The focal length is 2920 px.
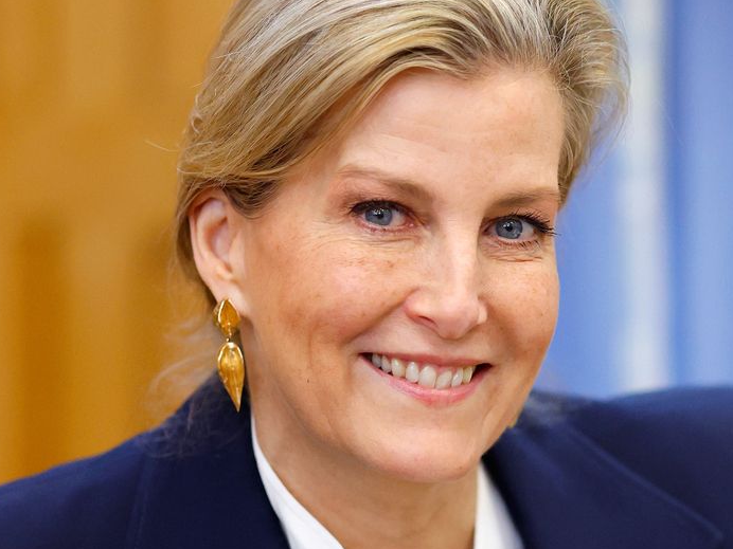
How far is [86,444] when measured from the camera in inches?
177

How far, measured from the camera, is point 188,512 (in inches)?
124

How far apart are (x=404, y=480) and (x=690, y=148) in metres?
1.84

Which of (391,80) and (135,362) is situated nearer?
(391,80)

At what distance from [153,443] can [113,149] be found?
1217mm

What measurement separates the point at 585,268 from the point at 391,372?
2.08 metres

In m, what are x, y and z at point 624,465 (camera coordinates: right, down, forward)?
(0.32, 0.24, 3.65)

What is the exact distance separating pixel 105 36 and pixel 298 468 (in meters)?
1.49

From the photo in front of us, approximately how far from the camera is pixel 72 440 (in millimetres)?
4489

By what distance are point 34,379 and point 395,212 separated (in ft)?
5.71

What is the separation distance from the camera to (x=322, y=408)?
9.40 ft

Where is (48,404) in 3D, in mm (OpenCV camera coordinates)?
(-485, 199, 4458)

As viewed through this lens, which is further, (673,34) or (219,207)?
(673,34)

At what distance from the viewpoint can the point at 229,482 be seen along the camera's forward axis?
318cm

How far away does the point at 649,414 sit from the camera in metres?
3.73

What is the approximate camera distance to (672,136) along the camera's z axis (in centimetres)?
481

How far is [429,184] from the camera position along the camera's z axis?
2.72 m

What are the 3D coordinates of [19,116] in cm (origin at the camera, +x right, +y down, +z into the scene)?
(-52, -24, 441)

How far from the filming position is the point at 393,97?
274cm

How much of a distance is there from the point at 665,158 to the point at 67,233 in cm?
104

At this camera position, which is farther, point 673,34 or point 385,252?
point 673,34
